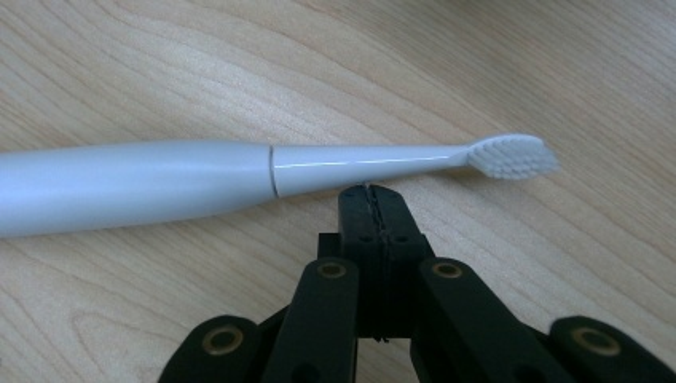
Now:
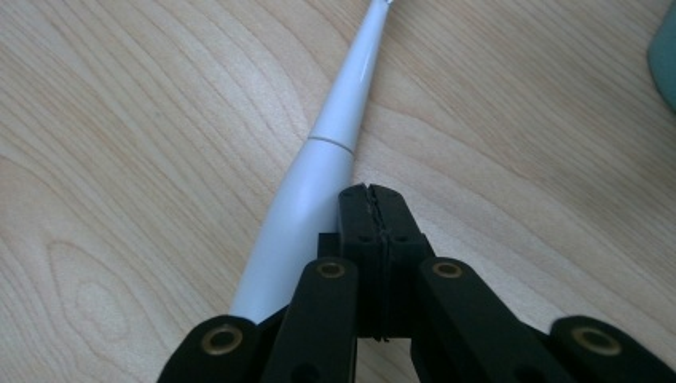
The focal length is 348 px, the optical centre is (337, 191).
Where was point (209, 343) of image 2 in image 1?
on the gripper
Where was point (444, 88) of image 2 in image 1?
out of view
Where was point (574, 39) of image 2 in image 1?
out of view
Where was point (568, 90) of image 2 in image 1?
out of view
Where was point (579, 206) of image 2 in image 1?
[374, 32]
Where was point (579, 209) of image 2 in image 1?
[374, 35]
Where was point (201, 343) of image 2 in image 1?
on the gripper
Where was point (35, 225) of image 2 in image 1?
out of view
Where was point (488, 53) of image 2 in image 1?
out of view
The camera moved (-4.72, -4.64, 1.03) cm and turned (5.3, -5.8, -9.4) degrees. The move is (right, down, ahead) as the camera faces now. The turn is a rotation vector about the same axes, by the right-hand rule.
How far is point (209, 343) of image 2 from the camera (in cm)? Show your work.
In image 1: it moves with the camera, so can't triangulate
Estimated depth ≈ 5.5 cm
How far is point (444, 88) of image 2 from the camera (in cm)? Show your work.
In image 1: out of view, so can't triangulate
Estimated depth ≈ 12.7 cm
